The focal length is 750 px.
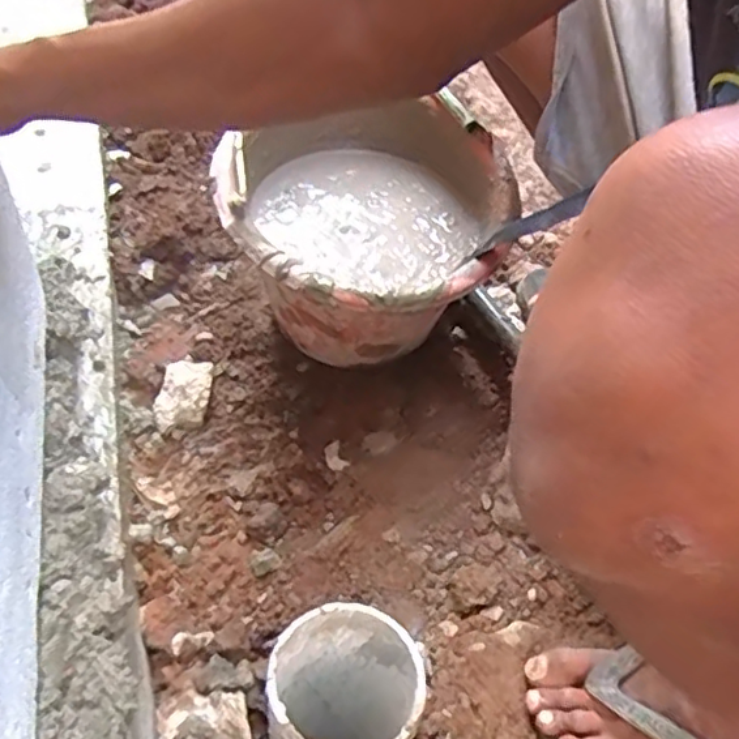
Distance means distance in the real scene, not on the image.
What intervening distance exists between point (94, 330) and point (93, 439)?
134 mm

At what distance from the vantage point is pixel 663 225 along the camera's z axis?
0.169m

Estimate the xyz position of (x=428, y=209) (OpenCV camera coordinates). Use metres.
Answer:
(0.059, -0.158, 0.744)

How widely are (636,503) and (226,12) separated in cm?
36.2

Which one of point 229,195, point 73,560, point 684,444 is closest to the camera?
point 684,444

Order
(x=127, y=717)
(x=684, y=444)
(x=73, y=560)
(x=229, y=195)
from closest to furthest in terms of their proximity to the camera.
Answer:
(x=684, y=444), (x=127, y=717), (x=73, y=560), (x=229, y=195)

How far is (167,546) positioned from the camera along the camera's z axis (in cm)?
66.9

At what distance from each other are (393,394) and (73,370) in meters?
0.312

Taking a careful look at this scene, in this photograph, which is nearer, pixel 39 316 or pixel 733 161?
pixel 733 161

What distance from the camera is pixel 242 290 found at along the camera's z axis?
2.761 feet

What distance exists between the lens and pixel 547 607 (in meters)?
0.636

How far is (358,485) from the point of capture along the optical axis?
2.363 feet

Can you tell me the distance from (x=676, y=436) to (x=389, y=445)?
23.31 inches

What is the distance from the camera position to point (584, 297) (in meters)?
0.185

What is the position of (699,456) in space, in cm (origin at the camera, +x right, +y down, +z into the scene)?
(7.0, 1.8, 15.9)

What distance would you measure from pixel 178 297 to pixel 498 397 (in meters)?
0.369

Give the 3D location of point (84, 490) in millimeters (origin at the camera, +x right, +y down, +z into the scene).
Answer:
(-222, 94, 585)

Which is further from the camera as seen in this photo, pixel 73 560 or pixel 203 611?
pixel 203 611

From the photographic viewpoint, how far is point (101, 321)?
0.757 metres

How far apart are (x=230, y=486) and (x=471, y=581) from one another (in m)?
0.244

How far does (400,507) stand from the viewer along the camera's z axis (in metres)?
0.710

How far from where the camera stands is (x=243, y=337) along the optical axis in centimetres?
80.9

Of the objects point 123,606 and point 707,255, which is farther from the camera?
point 123,606
